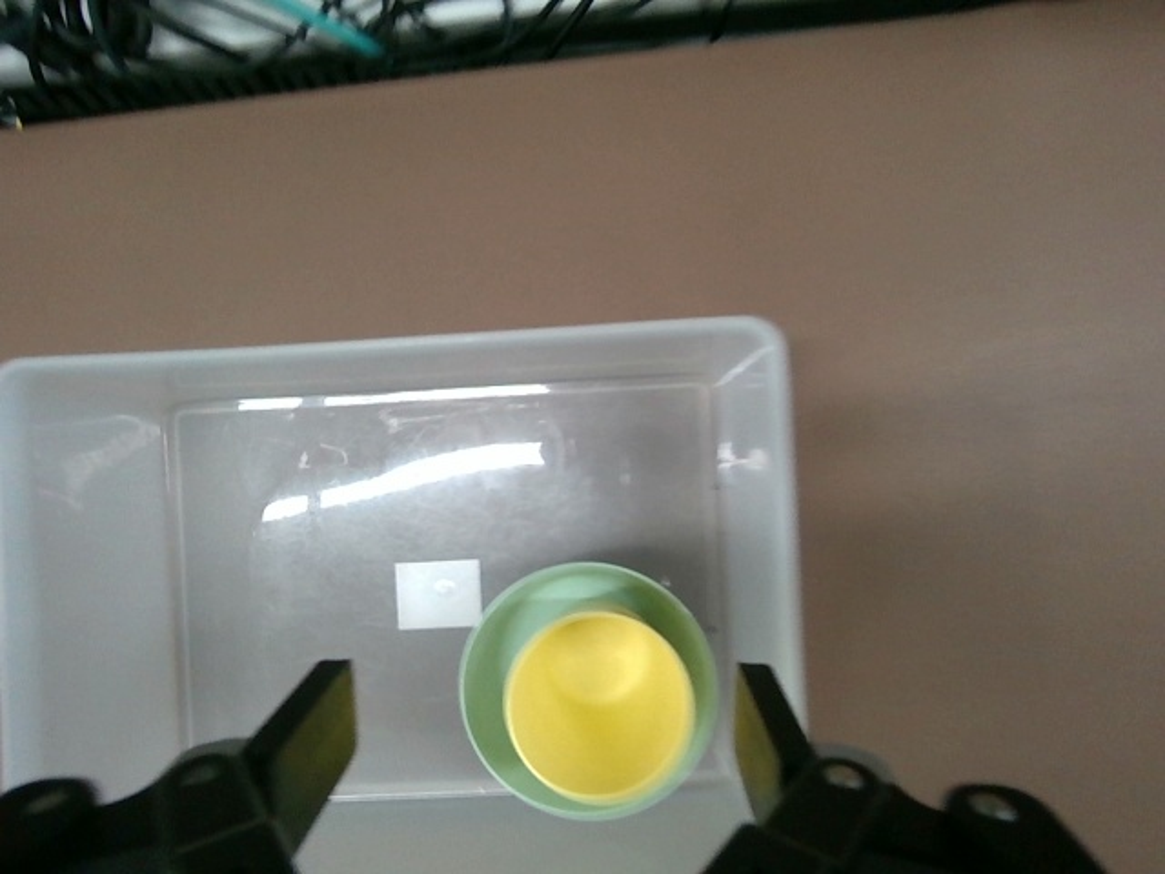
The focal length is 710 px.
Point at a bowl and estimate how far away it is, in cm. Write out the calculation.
Position in the image: (483, 658)
Opposite edges: (459, 691), (718, 691)
Size in the image = 718 - 459 = 259 px
True size ≈ 11.8 cm
Depth = focal length * true size / size in the image = 710 * 11.8 / 259 = 32.3 cm
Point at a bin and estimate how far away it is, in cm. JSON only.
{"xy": [108, 547], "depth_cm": 33.8}
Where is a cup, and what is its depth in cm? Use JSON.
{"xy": [601, 707], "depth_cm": 32.1}
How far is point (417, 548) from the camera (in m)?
0.38
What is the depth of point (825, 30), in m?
0.38
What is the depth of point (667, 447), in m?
0.38
